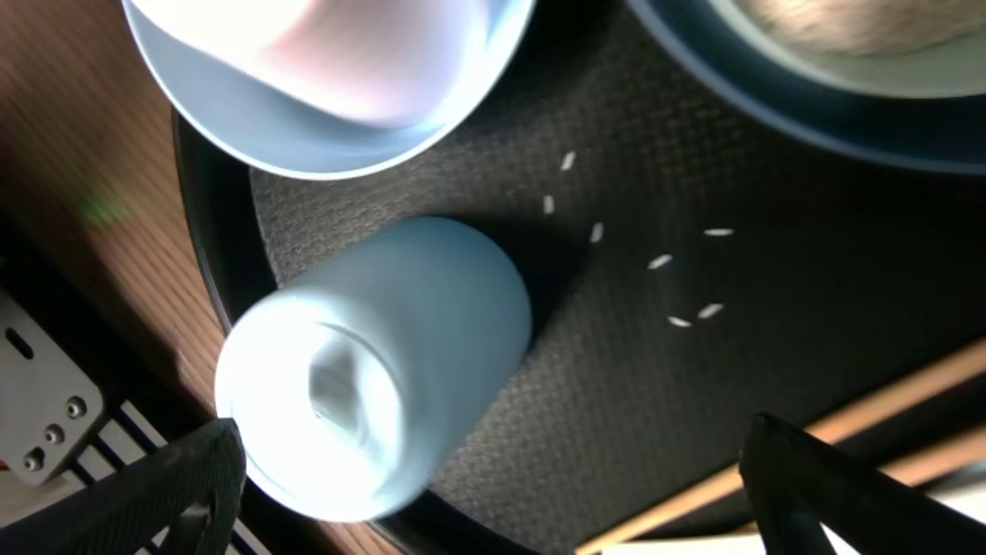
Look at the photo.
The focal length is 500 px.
1. Pushed sideways the short way to the frame's border, which border does the small light-blue bowl near (x=290, y=131) hit, right or left?
left
2. If the camera rolled a full turn around its lens axis, which side of the image would the small light-blue bowl near (x=290, y=131) be on, left or right?
left
